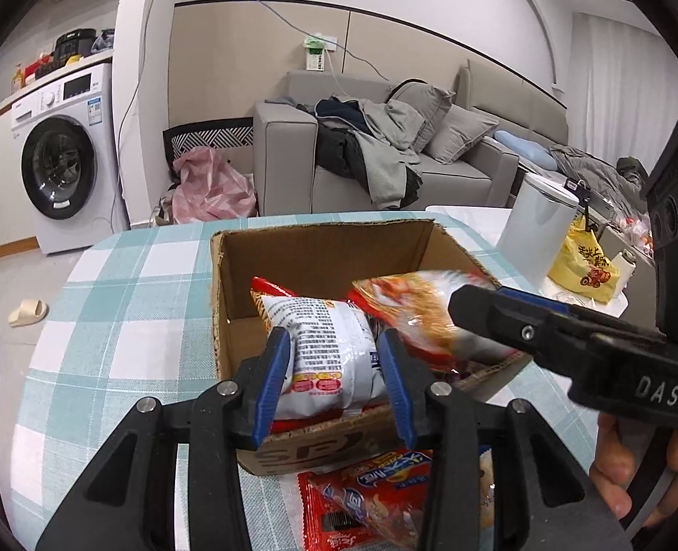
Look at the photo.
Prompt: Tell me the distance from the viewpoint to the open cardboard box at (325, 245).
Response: 29.0 centimeters.

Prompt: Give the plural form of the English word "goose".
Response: The plural of "goose" is "geese".

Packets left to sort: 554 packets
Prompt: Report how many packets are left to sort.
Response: There are 554 packets left to sort.

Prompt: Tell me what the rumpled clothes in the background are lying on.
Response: The clothes are lying on the grey sofa.

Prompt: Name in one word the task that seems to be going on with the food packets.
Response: Packing

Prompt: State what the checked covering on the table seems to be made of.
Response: It seems to be made of woven fabric.

